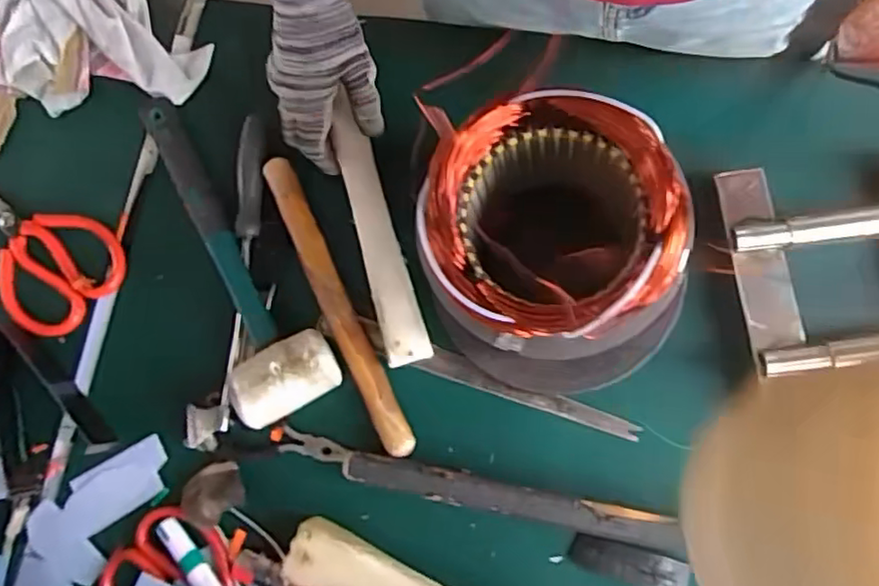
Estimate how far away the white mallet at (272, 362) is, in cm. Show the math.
Opposite edges: (141, 111), (313, 402)
Physical size ≈ 26.8 cm
Apparent size = √((313 − 141)² + (402 − 111)²) = 338 px
Focal length ≈ 620 px
Depth = focal length × physical size / apparent size = 620 × 26.8 / 338 = 49.2 cm
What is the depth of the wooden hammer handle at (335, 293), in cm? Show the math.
Opposite edges: (269, 159), (405, 458)
Physical size ≈ 25.4 cm
Apparent size = √((405 − 269)² + (458 − 159)²) = 328 px
Depth = focal length × physical size / apparent size = 620 × 25.4 / 328 = 48.0 cm
